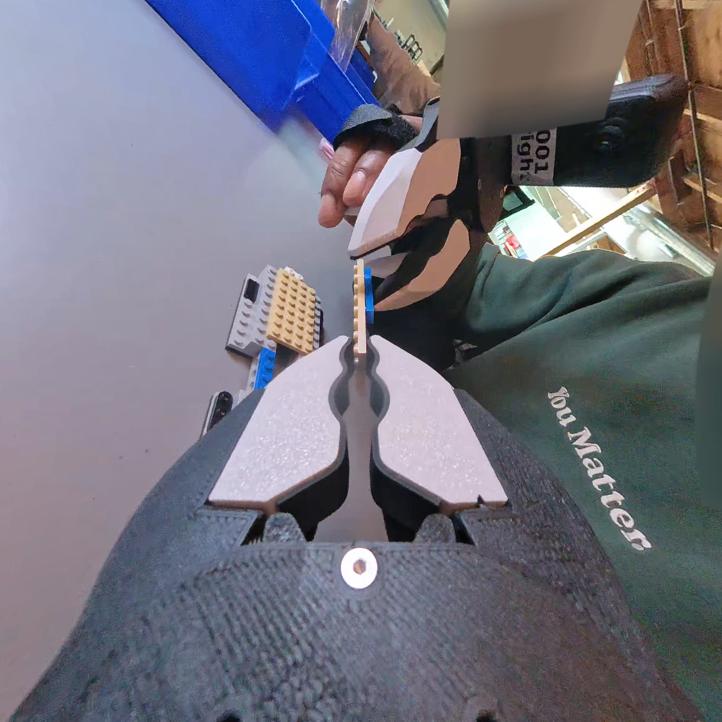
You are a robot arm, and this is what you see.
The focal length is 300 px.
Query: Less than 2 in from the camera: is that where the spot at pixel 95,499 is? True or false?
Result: false
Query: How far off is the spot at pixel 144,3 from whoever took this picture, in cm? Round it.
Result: roughly 29 cm
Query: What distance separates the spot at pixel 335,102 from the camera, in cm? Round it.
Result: roughly 55 cm
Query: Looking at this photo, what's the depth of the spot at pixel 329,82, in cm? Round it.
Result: roughly 53 cm
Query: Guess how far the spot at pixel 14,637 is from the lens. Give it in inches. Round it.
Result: roughly 3 in
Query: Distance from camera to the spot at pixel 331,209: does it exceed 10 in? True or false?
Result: false
